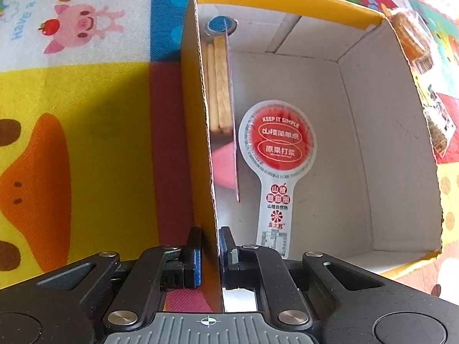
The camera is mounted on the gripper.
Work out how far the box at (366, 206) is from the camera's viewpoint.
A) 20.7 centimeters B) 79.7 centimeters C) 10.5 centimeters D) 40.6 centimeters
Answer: A) 20.7 centimeters
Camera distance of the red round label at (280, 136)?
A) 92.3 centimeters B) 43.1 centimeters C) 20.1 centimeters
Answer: C) 20.1 centimeters
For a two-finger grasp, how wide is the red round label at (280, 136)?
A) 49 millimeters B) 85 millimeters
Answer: A) 49 millimeters
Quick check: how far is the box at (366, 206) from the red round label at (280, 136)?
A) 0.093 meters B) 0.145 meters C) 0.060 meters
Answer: A) 0.093 meters
